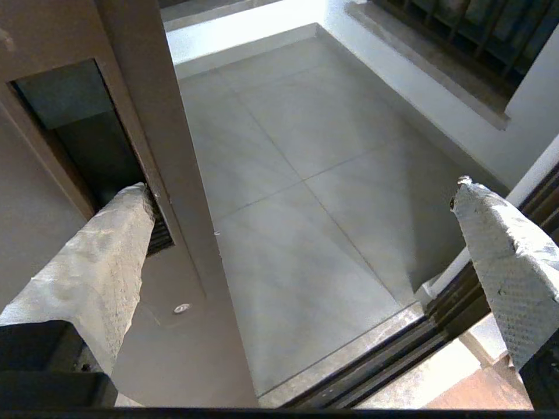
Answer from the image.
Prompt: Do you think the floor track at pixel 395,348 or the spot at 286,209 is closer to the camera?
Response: the floor track at pixel 395,348

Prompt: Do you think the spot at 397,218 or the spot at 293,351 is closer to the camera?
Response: the spot at 293,351

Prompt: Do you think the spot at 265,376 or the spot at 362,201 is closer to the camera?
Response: the spot at 265,376

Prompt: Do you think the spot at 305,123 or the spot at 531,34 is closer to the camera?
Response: the spot at 531,34

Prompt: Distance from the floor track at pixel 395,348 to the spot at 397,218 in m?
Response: 0.47 meters

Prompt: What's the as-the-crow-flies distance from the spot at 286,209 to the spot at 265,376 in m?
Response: 0.56 meters

